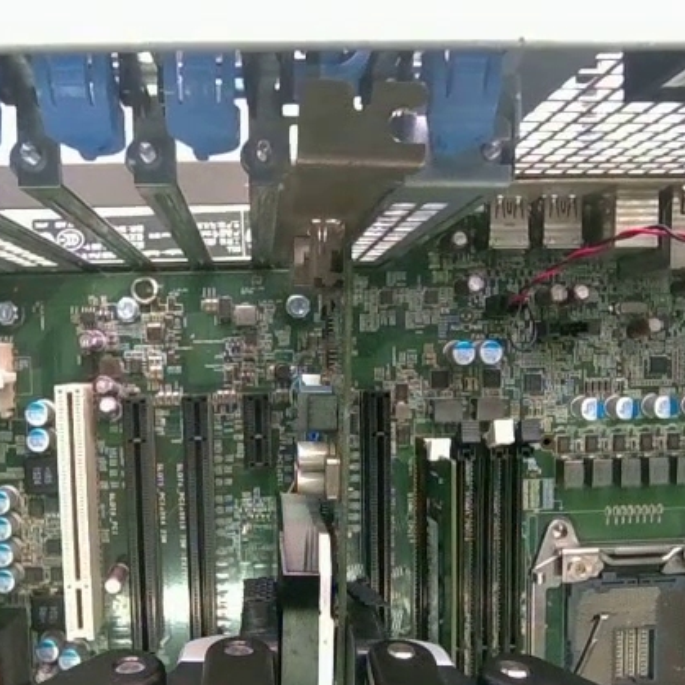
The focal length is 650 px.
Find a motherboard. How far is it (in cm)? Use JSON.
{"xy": [525, 375], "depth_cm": 22.8}
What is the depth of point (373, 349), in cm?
22.5
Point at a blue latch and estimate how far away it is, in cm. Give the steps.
Pixel: (76, 98)
Edge pixels: (42, 111), (118, 96)
Apparent size = sqrt((118 - 42)^2 + (111 - 96)^2) = 77 px
True size: about 1.2 cm
Distance from the camera = focal length * true size / apparent size = 650 * 1.2 / 77 = 10.1 cm
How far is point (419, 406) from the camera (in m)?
0.23
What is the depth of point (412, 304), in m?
0.23
